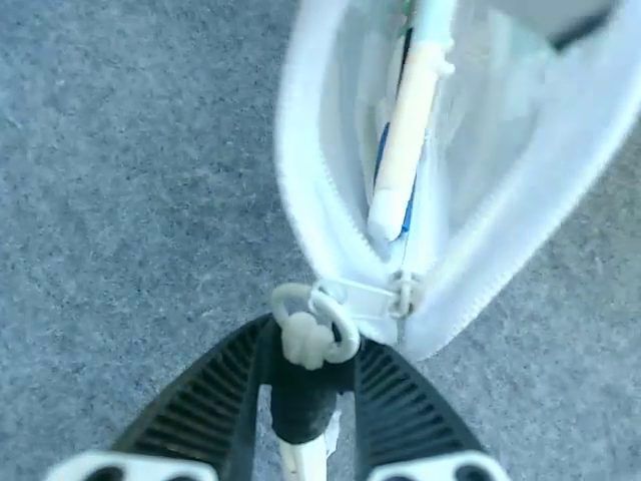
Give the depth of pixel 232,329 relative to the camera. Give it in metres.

0.24

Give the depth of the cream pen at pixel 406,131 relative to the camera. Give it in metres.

0.13

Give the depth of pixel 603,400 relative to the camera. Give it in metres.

0.25

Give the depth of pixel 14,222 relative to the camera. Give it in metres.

0.24

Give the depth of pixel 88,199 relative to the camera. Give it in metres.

0.25

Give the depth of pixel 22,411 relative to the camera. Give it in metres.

0.21

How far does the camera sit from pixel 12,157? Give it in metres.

0.25

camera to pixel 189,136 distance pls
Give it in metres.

0.27

